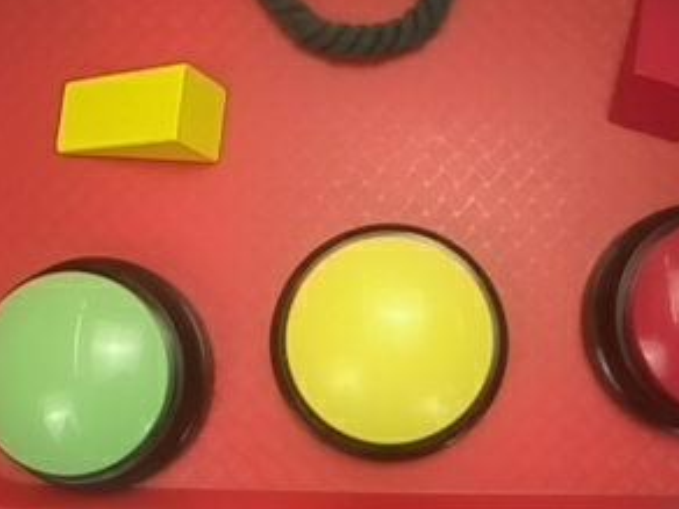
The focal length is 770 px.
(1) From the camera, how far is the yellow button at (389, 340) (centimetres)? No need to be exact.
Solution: 26 centimetres
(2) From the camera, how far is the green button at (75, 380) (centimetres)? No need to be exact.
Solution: 26 centimetres
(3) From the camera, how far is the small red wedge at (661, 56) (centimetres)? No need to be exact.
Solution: 29 centimetres
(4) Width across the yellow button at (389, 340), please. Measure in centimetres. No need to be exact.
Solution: 8 centimetres
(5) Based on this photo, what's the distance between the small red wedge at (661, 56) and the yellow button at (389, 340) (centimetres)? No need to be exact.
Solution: 15 centimetres
